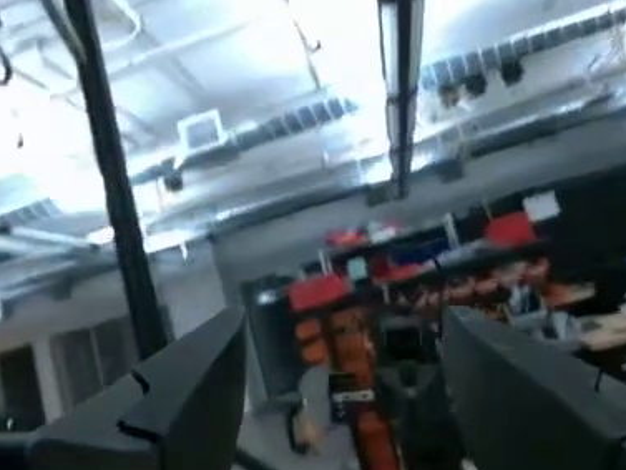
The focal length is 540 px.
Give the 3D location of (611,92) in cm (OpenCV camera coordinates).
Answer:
(253.1, -121.2, 463.3)

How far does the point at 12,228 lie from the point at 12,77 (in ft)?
6.127

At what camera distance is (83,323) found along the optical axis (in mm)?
4815

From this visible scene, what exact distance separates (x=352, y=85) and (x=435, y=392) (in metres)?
3.658

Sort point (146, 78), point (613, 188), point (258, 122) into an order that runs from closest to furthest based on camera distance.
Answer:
point (146, 78)
point (258, 122)
point (613, 188)

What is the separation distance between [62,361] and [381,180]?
3.293 metres

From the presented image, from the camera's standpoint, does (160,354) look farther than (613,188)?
No

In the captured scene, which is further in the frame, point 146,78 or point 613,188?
point 613,188

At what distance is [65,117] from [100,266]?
74.38 inches

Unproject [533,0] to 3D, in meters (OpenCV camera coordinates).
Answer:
(1.475, -1.569, 3.639)

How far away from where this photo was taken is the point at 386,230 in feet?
15.668

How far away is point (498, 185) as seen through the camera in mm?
4775

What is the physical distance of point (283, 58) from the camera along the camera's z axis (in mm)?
3585

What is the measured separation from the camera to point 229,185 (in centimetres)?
472.8

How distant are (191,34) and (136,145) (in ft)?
3.814

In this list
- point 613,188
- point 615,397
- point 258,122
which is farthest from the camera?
point 613,188

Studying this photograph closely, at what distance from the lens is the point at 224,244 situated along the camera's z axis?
4892mm

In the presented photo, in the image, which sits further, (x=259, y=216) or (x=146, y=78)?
(x=259, y=216)

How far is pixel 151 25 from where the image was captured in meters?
3.029

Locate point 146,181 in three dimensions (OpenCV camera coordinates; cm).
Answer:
(-137.2, -43.8, 438.1)

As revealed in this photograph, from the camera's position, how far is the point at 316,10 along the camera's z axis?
324.7 cm

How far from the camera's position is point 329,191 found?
4.882 meters

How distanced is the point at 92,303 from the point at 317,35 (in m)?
3.144
